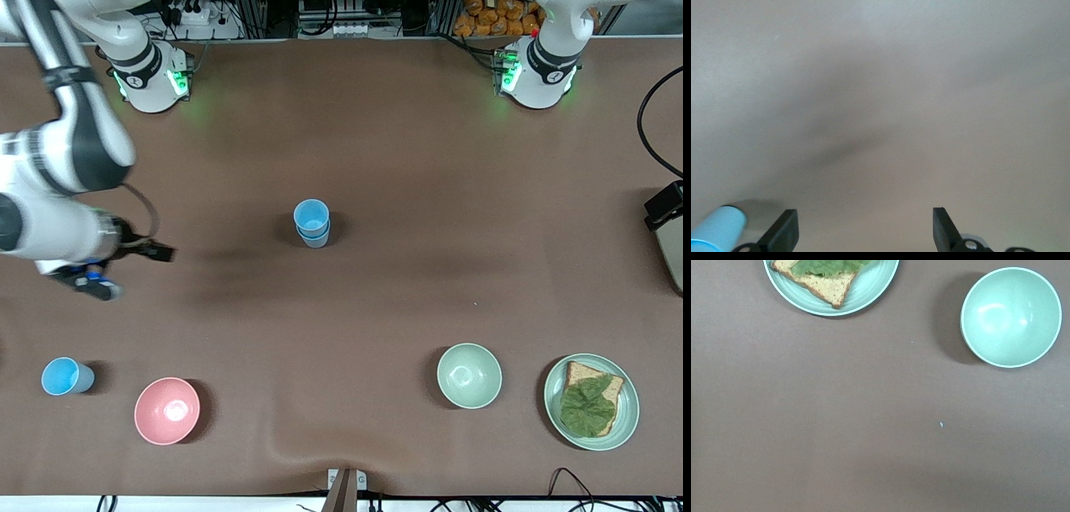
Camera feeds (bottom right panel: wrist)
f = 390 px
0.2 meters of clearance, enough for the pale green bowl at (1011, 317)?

yes

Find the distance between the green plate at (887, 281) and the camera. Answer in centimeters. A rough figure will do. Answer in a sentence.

From the lens, the green plate at (887, 281) is about 56 centimeters away.

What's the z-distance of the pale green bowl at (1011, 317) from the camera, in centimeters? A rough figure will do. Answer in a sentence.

Seen from the camera, the pale green bowl at (1011, 317) lies at a depth of 56 centimeters.

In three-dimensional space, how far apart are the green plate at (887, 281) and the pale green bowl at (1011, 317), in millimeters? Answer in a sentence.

The pale green bowl at (1011, 317) lies at a distance from the green plate at (887, 281) of about 187 millimeters.

